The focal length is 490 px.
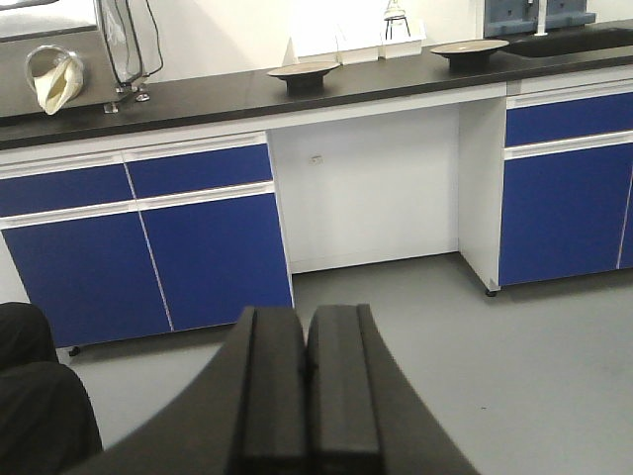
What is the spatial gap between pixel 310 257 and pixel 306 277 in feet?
0.283

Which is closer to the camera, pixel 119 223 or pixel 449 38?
pixel 119 223

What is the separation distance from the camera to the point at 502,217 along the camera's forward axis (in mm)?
1479

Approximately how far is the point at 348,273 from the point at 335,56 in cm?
81.3

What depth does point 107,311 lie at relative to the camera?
4.956 ft

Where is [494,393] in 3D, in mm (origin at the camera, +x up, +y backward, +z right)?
(-462, -1285, 493)

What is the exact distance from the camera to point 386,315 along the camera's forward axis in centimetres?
164.2

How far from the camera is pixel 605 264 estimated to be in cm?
157.1

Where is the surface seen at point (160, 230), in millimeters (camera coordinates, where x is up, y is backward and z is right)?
(-40, -1418, -418)

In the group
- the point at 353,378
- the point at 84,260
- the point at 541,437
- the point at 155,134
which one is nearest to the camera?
the point at 353,378

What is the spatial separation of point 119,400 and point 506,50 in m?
1.732

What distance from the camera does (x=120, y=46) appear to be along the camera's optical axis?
5.326 feet

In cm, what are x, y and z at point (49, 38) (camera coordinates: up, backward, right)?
(48.1, -133.0, -68.9)

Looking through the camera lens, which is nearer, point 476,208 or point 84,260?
point 84,260

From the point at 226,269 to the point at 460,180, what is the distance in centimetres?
89.6

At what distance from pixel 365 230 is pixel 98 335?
98.9cm

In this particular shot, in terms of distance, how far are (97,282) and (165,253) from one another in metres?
0.226

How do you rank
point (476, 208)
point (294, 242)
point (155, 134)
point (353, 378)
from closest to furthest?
point (353, 378) → point (155, 134) → point (476, 208) → point (294, 242)

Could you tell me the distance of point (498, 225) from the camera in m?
1.499

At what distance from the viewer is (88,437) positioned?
79.5cm

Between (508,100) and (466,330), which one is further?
(466,330)

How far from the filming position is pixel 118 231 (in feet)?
4.623

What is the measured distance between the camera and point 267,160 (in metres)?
1.362
